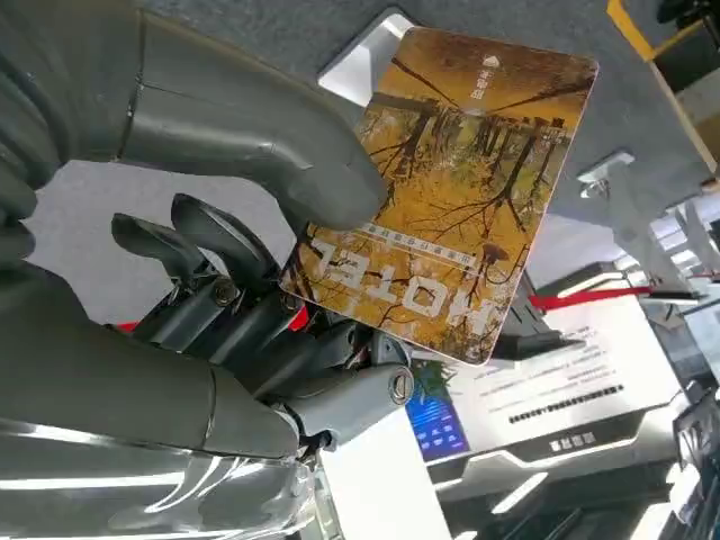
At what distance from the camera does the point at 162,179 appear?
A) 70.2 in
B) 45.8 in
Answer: A
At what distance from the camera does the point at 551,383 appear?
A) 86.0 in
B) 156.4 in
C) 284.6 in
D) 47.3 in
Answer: C
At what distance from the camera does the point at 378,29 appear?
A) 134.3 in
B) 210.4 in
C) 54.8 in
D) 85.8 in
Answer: C
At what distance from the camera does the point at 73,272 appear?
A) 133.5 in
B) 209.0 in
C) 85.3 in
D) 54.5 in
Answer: C
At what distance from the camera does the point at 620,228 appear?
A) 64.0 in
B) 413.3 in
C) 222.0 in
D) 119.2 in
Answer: D
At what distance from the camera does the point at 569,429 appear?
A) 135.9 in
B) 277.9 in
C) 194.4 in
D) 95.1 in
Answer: B
